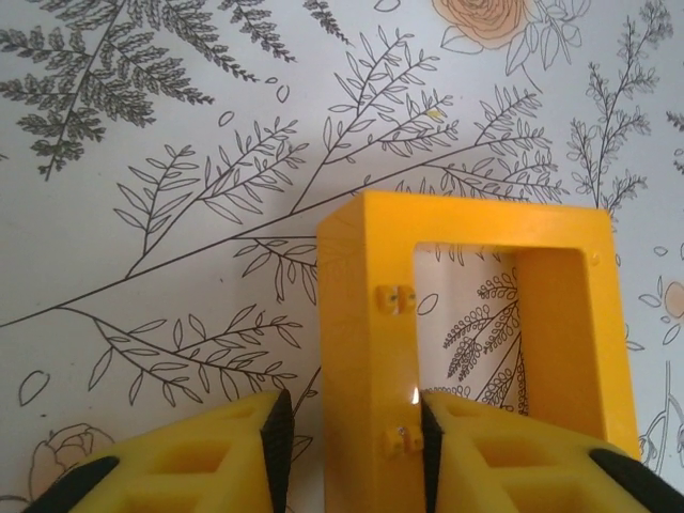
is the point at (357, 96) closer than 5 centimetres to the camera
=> no
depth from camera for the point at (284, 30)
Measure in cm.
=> Estimated at 11.2 centimetres.
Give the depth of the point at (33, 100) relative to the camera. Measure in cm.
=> Somewhere near 9.0 centimetres.
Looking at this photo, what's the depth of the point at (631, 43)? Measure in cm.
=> 16.0 centimetres.
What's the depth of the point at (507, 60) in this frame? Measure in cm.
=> 13.7 centimetres, roughly.
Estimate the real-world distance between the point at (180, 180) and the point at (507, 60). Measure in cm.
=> I'd say 11.1 centimetres.
